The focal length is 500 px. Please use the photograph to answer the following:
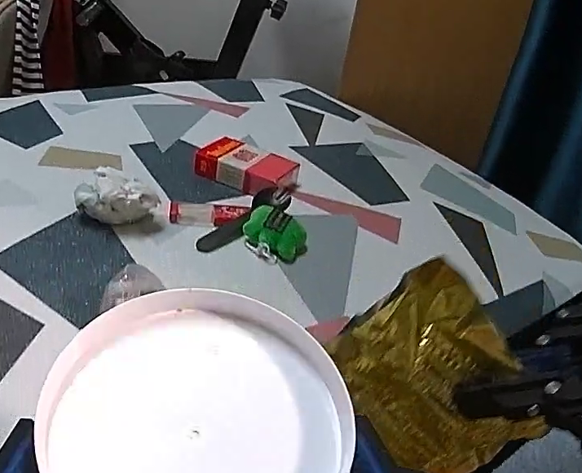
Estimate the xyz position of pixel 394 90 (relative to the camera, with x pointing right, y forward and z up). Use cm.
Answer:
(19.3, 86.8, 26.3)

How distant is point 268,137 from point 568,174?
1.603 ft

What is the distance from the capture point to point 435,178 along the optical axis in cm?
61.3

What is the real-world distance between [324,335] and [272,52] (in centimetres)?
126.8

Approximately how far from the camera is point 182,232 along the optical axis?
397mm

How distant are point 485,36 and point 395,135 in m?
0.279

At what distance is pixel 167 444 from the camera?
0.315 feet

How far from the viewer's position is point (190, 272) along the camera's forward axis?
0.355 meters

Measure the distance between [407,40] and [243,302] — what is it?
81.3 cm

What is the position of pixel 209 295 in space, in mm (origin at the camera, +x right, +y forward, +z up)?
(-20, 121, -14)

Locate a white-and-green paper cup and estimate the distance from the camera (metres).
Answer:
(194, 451), 0.096 metres

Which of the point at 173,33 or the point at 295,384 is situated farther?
the point at 173,33

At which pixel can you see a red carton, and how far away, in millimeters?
[247, 163], 474 millimeters

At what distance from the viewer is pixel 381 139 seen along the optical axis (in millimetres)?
691

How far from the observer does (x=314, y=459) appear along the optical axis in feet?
0.327

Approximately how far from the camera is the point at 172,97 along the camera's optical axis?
2.215 ft

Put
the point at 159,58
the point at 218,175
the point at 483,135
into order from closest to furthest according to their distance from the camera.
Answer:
the point at 218,175 → the point at 483,135 → the point at 159,58

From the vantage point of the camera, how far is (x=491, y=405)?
0.211 metres

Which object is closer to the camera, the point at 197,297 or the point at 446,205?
the point at 197,297

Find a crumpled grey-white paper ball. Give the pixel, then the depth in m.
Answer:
[116, 196], 0.359 m

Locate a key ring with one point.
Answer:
(277, 232)
